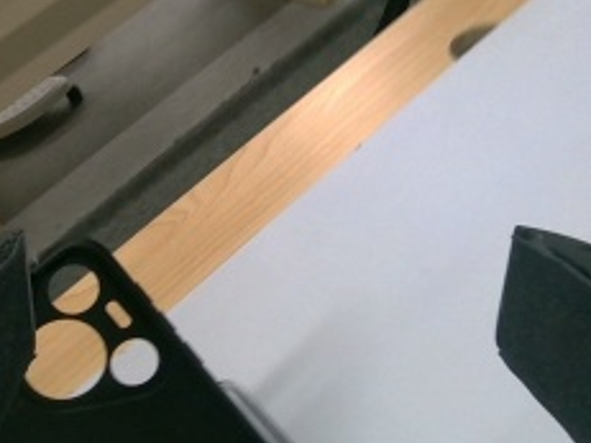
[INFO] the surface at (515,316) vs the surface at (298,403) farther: The surface at (298,403)
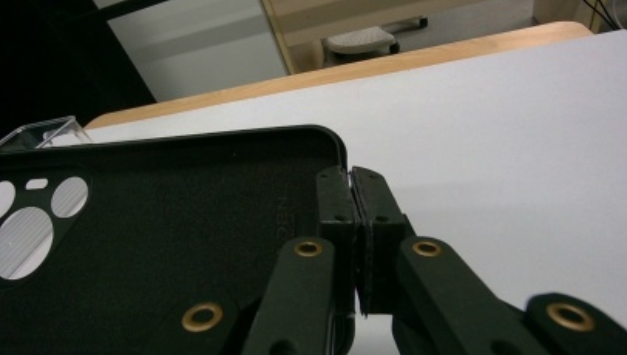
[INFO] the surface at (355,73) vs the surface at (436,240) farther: The surface at (355,73)
